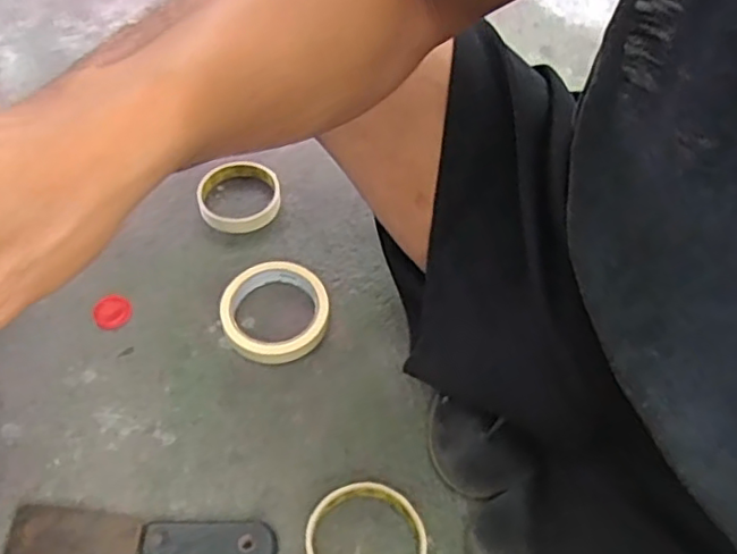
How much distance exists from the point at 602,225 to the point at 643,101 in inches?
2.78

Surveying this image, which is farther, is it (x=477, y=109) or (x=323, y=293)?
(x=323, y=293)

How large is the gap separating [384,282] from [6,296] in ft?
1.483

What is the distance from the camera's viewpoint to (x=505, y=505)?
528mm

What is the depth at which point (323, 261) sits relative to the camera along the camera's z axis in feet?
2.194

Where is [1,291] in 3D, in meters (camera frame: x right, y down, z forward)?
(-0.125, 0.005, 0.224)

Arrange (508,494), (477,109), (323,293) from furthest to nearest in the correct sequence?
(323,293) > (508,494) > (477,109)

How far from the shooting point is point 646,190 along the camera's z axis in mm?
318

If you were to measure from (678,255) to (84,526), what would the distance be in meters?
0.446

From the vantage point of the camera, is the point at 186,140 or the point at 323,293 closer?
the point at 186,140

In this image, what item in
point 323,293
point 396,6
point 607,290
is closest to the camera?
point 396,6

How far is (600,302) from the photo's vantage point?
36.6 centimetres

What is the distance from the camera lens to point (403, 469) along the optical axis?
553mm

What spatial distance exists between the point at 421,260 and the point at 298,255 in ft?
0.616

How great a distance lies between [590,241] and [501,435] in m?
0.236

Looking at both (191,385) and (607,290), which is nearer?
(607,290)

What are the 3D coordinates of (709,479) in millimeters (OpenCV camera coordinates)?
(148, 88, 319)

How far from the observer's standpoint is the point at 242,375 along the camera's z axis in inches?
23.36

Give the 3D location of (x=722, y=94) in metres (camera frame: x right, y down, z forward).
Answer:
(0.134, -0.070, 0.267)

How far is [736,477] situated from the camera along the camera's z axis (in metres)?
0.310

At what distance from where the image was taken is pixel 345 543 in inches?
20.44

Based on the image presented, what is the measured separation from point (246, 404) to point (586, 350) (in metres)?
0.276

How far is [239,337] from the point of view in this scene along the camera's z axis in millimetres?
593
